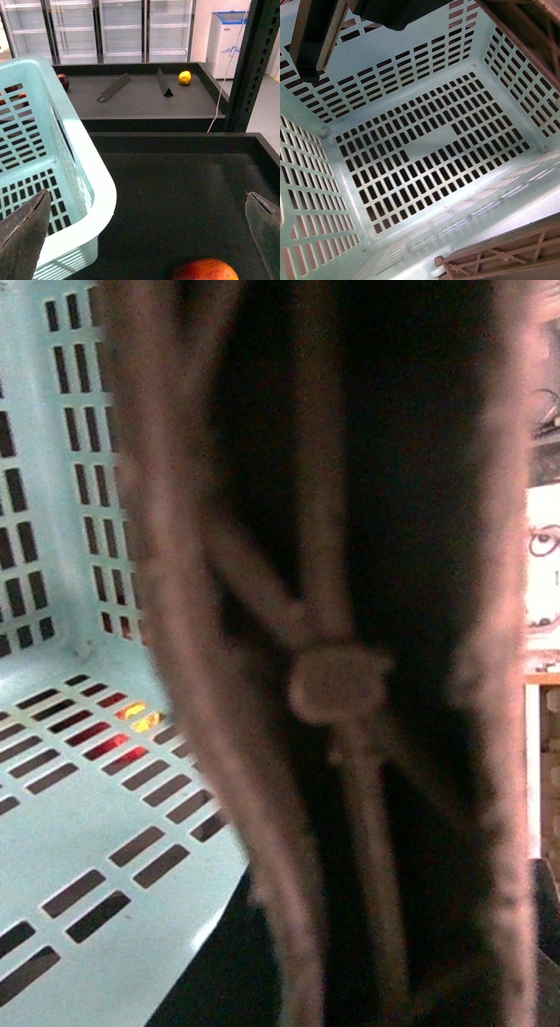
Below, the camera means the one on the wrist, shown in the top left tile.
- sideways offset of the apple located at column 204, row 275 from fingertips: right: 12.2 centimetres
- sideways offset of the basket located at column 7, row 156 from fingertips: left: 21.0 centimetres
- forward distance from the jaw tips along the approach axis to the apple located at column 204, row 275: 16.5 centimetres
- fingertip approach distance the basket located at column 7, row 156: 25.8 centimetres
